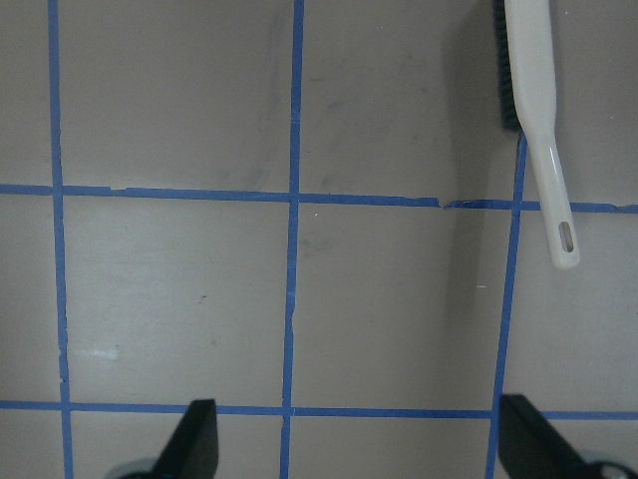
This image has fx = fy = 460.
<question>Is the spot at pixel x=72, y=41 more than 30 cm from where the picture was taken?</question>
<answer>yes</answer>
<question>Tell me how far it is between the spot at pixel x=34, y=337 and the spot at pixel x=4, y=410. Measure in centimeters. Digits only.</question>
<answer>9.4</answer>
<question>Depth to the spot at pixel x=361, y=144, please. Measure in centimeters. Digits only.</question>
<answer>47.9</answer>
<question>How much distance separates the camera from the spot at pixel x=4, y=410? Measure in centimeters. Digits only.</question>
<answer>50.9</answer>
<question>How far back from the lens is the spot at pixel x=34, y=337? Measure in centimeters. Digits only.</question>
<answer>49.8</answer>
